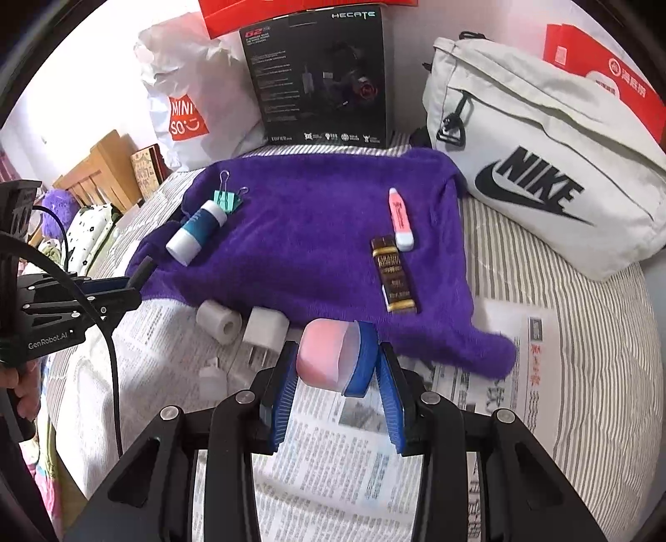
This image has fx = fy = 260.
1. Where along the depth axis is the slim pink-and-white tube located at (400, 220), counting from the camera? No need to be exact. Tell me briefly.
24 centimeters from the camera.
2. How far from the grey-white hollow roll located at (219, 321) is point (236, 384)? No need to be exact. Answer in a sentence.
That's roughly 5 centimeters.
3. Which is further off, the grey-white hollow roll located at (219, 321) or the newspaper sheet located at (357, 450)? Answer in a sentence.
The grey-white hollow roll is deeper.
4. Point (202, 119) vs point (316, 283): is the first one farther from the camera? True or false?
True
5. Is distance camera to the pale grey Nike waist bag located at (537, 166) smaller than 9 centimeters? True or false?
False
6. Distance of point (350, 452) from the lens? No need to be exact. Tell me briefly.
Roughly 15 centimeters from the viewpoint.
7. Estimate the camera's range to point (202, 249). No need to be exact. Answer in a sentence.
I'd estimate 27 centimeters.
